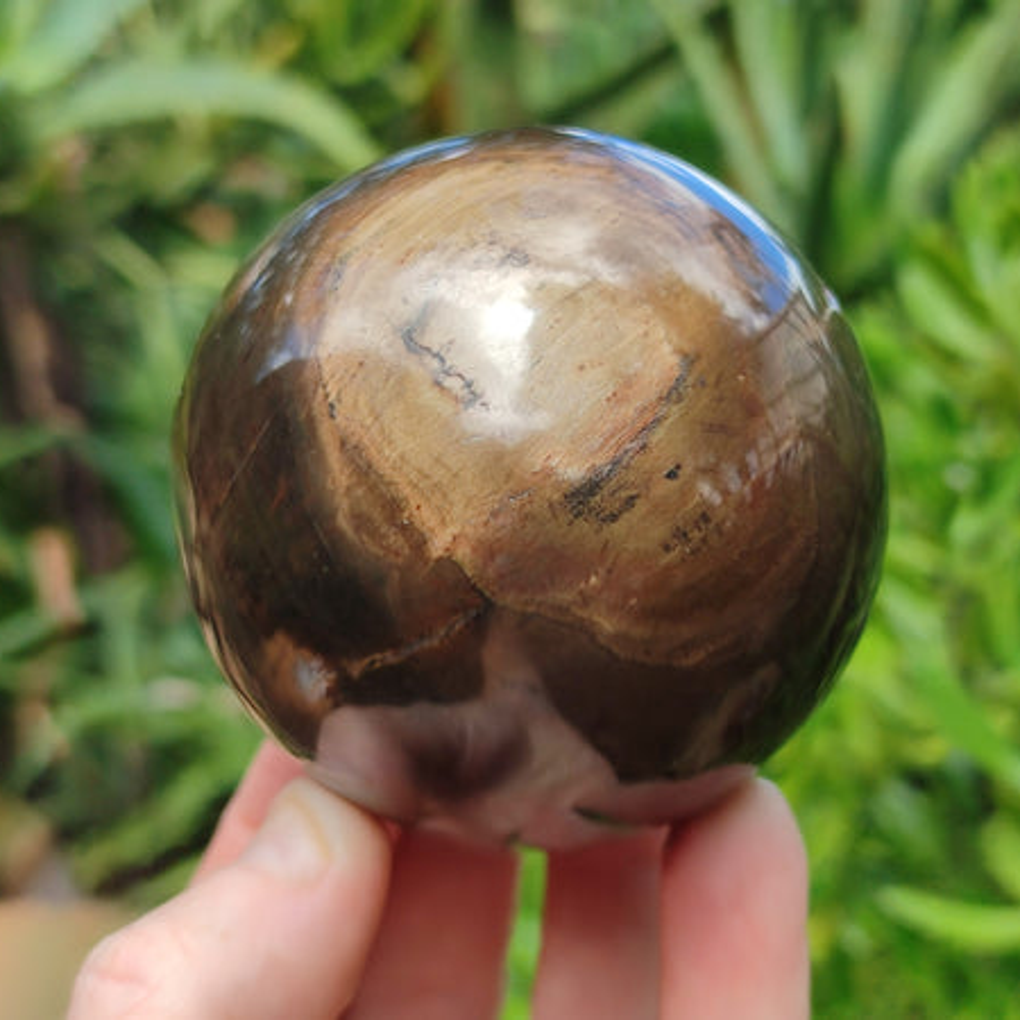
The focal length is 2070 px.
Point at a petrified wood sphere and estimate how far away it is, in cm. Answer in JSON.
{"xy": [529, 483], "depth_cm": 20.2}
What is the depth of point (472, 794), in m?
0.217
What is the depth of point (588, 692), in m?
0.207
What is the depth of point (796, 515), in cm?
20.9
